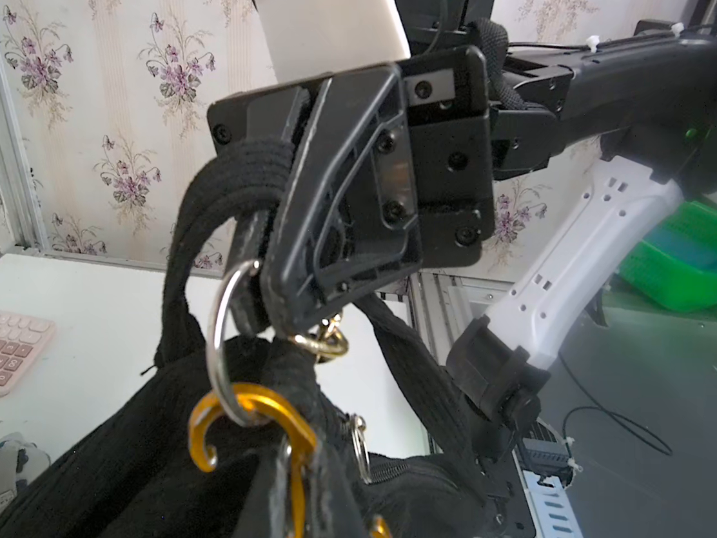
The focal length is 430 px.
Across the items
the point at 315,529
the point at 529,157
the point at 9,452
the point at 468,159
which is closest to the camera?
the point at 315,529

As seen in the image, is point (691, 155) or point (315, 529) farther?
point (691, 155)

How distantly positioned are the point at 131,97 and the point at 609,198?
26.79 inches

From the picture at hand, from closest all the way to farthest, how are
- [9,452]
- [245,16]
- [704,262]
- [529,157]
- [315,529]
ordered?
[315,529] < [529,157] < [9,452] < [245,16] < [704,262]

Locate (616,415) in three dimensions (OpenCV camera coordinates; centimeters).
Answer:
(32.1, 16.9, 62.4)

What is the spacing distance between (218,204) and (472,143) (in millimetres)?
91

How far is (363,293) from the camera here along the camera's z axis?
0.407 ft

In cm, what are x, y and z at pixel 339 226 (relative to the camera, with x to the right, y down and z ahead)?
(-0.6, -1.1, 11.1)

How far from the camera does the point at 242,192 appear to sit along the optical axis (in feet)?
0.325

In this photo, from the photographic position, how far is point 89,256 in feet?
2.589

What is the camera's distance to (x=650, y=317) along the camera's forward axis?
31.67 inches

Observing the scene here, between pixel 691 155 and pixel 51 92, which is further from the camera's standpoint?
pixel 51 92

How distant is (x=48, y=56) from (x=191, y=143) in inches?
10.24

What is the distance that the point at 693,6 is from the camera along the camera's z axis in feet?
1.939

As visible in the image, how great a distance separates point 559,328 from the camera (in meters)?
0.450

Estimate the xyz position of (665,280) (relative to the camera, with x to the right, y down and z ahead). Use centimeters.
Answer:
(50.7, 1.1, 81.0)

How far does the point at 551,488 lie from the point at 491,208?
46.1 centimetres

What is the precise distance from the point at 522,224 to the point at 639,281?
9.59 inches

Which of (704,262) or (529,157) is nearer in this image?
(529,157)

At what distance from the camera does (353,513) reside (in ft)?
0.254

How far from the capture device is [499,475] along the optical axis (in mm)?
505

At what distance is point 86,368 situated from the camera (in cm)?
53.7
